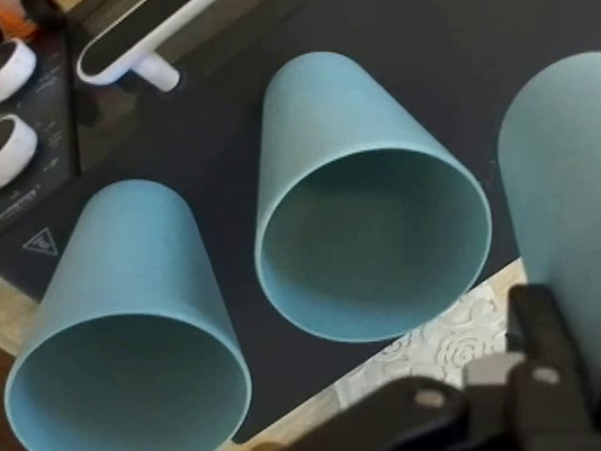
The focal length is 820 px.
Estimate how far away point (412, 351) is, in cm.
70.7
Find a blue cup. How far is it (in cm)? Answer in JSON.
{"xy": [129, 386], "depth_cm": 37.3}
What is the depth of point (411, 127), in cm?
30.8
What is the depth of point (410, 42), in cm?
39.9
